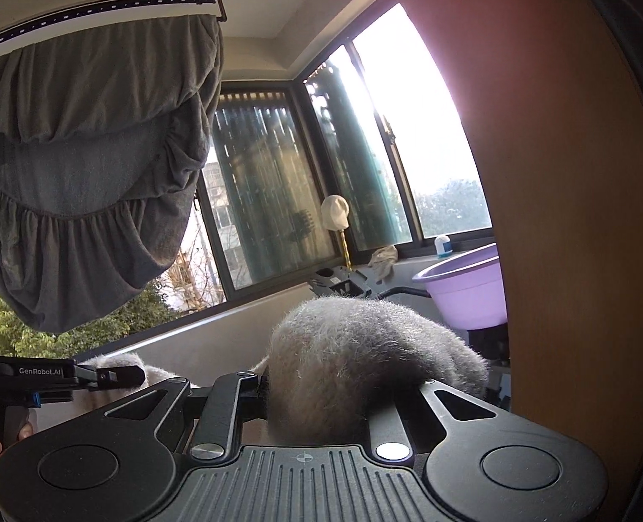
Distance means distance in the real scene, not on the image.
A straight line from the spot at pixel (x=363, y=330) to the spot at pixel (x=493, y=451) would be 1.9 in long.
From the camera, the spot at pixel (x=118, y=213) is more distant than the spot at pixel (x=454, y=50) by 18.4 in.
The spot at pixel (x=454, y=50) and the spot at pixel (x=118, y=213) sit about 39.4 in from each other.
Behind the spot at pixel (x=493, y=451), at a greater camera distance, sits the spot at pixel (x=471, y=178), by 44.2 in.
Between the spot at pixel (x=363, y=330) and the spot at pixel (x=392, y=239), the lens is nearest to the spot at pixel (x=363, y=330).
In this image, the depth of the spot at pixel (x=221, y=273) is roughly 60.3 in.
